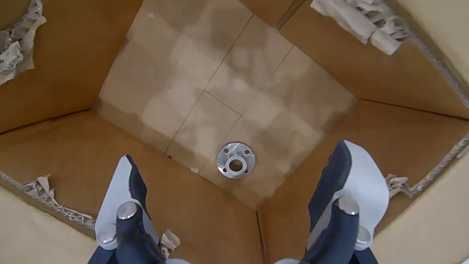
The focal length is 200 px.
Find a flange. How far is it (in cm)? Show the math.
Position in the image: (235, 153)
Edges: (216, 160), (255, 160)
Apparent size = 255 - 216 = 39 px
True size ≈ 5.7 cm
Depth = focal length · true size / apparent size = 200 · 5.7 / 39 = 29.2 cm
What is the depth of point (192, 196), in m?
0.259
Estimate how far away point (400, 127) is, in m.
0.182
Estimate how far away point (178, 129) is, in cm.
28.8
